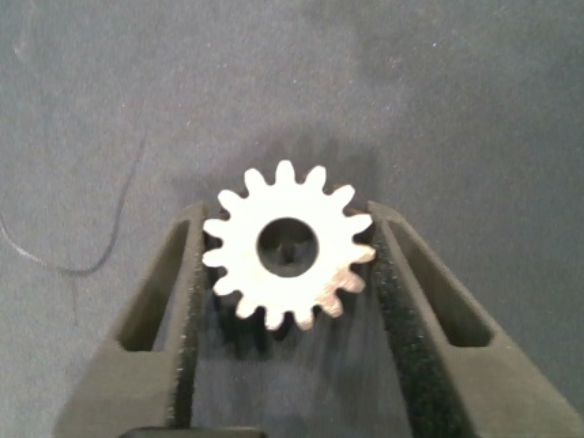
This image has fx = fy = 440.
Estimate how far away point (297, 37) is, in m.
0.125
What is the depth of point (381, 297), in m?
0.109
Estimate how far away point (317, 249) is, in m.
0.100
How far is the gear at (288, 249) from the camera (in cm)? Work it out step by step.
Real span: about 3.5 cm
Endpoints: (288, 161), (288, 312)
Span in the image = 312 - 161 = 151 px
Depth = focal length * real span / span in the image = 440 * 3.5 / 151 = 10.2 cm
